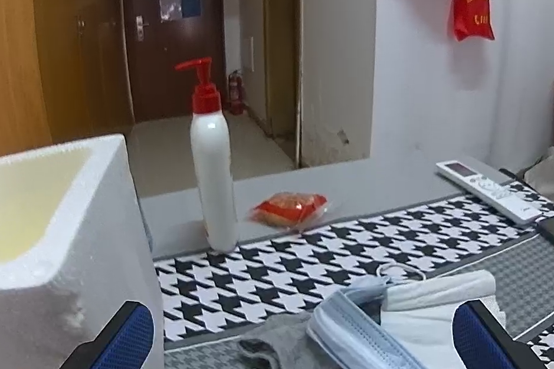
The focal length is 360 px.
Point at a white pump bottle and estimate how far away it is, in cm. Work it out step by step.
Location: (209, 126)
Opposite edges: (193, 159), (230, 152)
Size in the image = √((230 - 193)² + (159 - 152)²) = 38 px
Actual size ≈ 3.6 cm
Depth = focal length · actual size / size in the image = 360 · 3.6 / 38 = 34.1 cm
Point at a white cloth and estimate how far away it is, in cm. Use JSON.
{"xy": [415, 309], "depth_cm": 29.5}
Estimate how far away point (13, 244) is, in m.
0.236
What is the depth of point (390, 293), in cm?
29.2
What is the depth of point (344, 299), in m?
0.236
